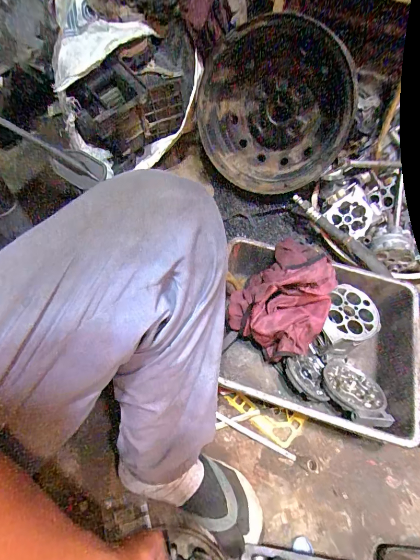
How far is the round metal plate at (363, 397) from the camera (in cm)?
58.1
